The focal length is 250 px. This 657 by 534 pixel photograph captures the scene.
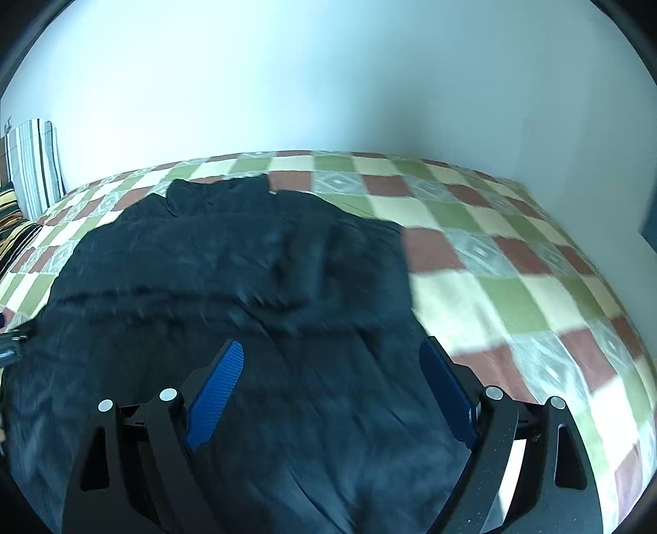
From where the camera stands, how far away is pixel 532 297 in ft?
0.89

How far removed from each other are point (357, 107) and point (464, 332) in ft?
2.08

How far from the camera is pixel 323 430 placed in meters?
0.14

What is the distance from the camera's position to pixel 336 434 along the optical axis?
140 millimetres

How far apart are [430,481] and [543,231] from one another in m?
0.59

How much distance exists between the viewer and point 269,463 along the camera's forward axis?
121 millimetres

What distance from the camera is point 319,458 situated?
127 mm

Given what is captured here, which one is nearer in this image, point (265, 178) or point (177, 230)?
point (177, 230)

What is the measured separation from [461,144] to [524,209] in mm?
291

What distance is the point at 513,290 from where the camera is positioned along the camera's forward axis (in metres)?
0.28

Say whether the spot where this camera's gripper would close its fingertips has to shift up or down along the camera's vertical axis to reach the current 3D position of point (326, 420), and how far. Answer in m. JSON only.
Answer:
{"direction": "down", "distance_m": 0.060}

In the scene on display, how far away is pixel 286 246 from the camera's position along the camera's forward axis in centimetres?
28.9

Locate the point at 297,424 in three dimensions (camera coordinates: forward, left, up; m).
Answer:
(0.144, 0.023, -0.098)

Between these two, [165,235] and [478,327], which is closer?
[478,327]

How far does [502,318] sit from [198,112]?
0.85 m

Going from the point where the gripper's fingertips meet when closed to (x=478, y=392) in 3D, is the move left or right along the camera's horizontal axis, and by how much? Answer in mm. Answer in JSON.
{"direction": "right", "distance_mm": 48}

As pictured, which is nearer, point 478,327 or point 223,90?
point 478,327

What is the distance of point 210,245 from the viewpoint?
0.28 metres

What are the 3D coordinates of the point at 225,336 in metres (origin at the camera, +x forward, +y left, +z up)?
(0.197, 0.091, -0.052)

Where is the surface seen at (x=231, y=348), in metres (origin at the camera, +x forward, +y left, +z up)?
(0.099, 0.043, -0.032)

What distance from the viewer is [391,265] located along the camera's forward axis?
0.26 m

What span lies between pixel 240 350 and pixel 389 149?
0.71m

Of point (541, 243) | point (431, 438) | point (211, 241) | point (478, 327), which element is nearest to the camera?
point (431, 438)

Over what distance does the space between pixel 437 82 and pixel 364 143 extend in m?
0.31

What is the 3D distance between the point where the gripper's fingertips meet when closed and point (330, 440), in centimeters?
6.9

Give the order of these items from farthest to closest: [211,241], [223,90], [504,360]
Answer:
[223,90]
[211,241]
[504,360]

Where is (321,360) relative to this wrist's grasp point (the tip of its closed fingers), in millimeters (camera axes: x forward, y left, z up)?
(57, 9, -28)
